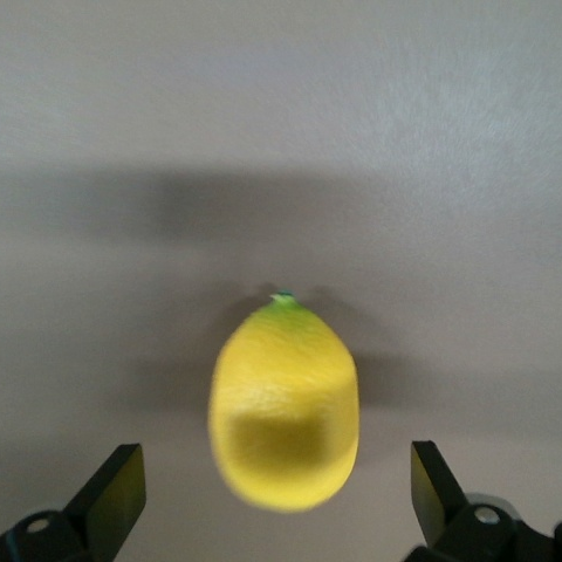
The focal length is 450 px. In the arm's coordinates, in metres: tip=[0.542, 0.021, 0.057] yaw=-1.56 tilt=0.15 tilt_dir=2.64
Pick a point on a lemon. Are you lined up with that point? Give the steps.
Lemon: at (283, 401)
Where the gripper would land: (280, 439)
Offset right in the picture ≈ 0.001 m
Offset up in the picture ≈ 0.015 m
Picture right, in the arm's axes = (cos(yaw), sin(yaw)) = (cos(-1.56), sin(-1.56)) = (0.011, -1.000)
Picture up, in the arm's axes = (-sin(yaw), cos(yaw)) = (1.000, 0.011)
Move = offset right × picture right + offset up × picture up = 0.001 × (0.011, -1.000) + 0.015 × (1.000, 0.011) = (0.015, -0.001) m
New position = tip + move = (0.542, 0.021) + (0.015, -0.001) = (0.557, 0.020) m
Distance to move = √(0.015² + (-0.001)²) = 0.015 m
Lined up (within 0.02 m)? 0.015 < 0.02, so yes
